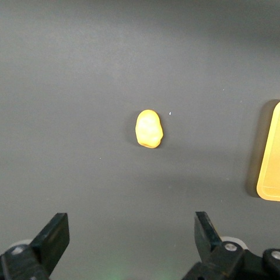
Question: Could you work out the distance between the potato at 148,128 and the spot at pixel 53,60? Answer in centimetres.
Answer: The distance is about 28.9 centimetres.

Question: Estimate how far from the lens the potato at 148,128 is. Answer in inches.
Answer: I'd estimate 21.2 inches.

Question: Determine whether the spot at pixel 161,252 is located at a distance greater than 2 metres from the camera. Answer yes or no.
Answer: no

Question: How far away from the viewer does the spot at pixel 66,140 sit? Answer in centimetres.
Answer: 60.1 centimetres or so.

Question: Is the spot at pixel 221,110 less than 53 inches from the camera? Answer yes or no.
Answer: yes

